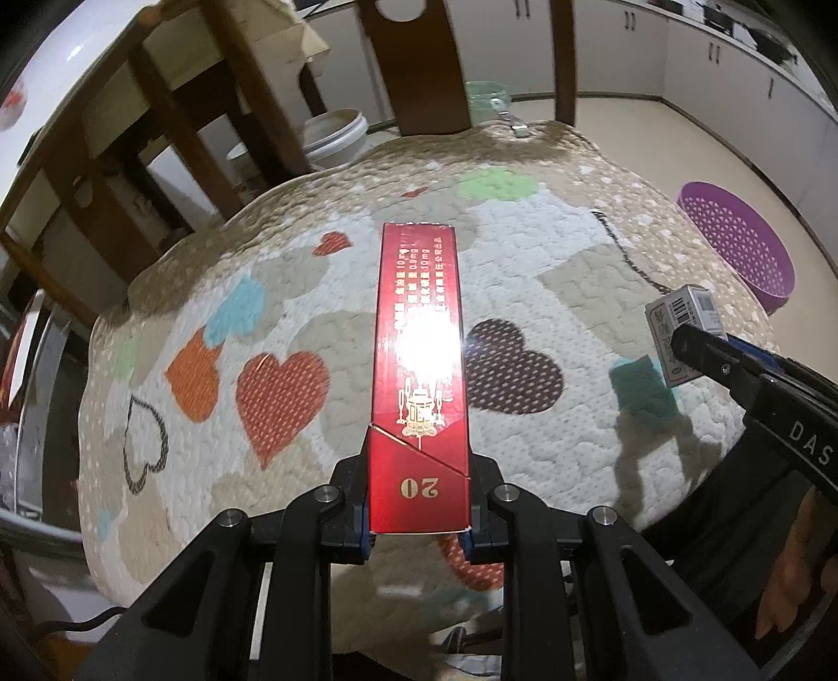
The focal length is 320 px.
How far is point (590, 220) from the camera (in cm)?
25.7
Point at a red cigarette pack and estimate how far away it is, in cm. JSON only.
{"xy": [419, 377], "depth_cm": 7.6}
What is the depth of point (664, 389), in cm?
17.4
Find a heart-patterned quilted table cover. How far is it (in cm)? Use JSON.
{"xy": [294, 293], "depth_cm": 28.7}
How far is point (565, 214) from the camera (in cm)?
26.7
